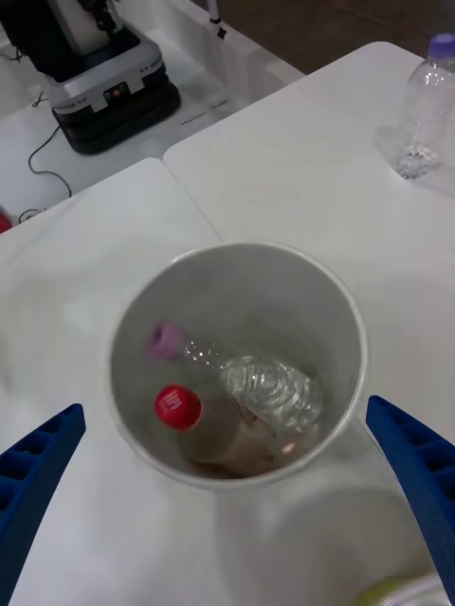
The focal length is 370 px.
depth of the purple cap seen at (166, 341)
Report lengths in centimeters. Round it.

35

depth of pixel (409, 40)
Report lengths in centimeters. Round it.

208

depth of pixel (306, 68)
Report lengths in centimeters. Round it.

210

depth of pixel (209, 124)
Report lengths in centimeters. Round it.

212

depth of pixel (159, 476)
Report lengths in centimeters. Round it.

47

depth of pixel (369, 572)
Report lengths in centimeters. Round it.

38

